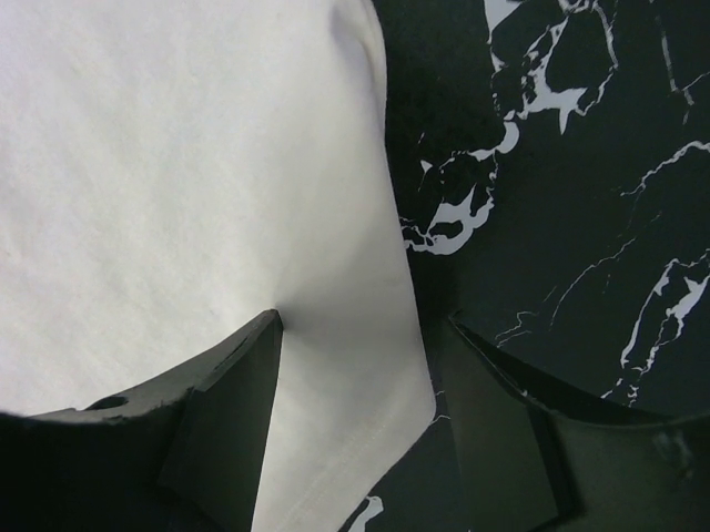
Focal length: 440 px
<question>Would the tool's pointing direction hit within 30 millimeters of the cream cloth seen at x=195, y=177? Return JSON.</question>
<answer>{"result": false}</answer>
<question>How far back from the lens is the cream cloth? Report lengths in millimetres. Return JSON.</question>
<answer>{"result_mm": 148}</answer>
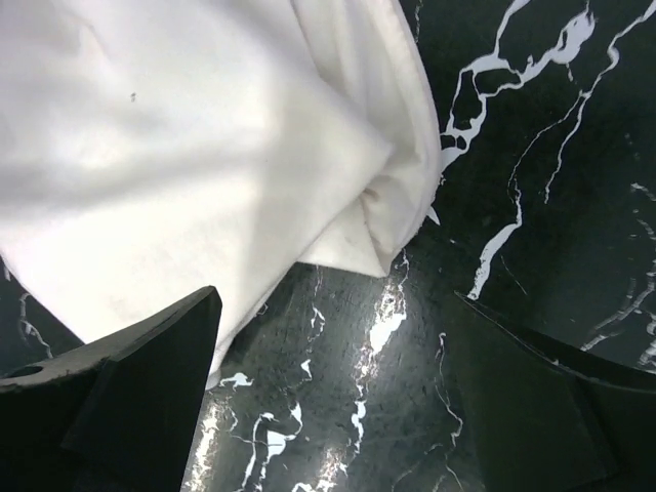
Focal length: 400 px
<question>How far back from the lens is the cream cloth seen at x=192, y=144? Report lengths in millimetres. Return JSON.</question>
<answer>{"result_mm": 186}</answer>
